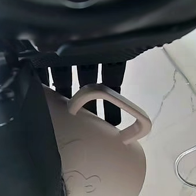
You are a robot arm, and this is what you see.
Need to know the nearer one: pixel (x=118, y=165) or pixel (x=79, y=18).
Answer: pixel (x=79, y=18)
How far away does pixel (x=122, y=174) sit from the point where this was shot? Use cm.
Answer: roughly 12.4 centimeters
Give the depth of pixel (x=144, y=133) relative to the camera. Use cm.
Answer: roughly 12.8 centimeters
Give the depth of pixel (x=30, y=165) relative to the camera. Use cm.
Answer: roughly 5.9 centimeters
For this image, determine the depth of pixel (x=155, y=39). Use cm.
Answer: roughly 6.0 centimeters
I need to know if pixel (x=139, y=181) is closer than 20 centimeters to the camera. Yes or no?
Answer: yes
